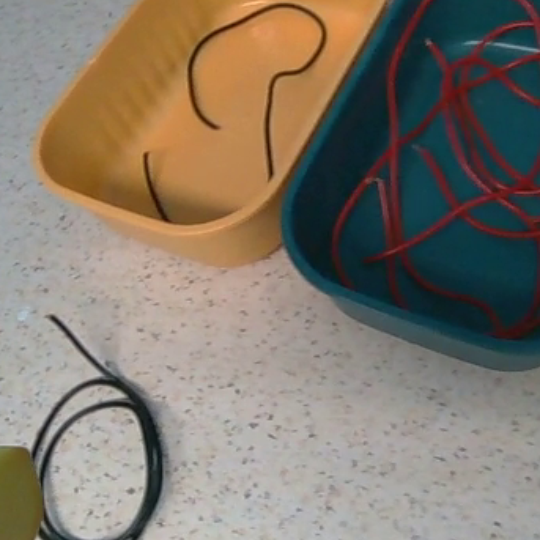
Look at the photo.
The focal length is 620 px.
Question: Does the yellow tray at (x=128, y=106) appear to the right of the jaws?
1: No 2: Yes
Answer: 1

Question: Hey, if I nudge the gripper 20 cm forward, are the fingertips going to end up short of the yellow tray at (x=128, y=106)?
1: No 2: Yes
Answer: 2

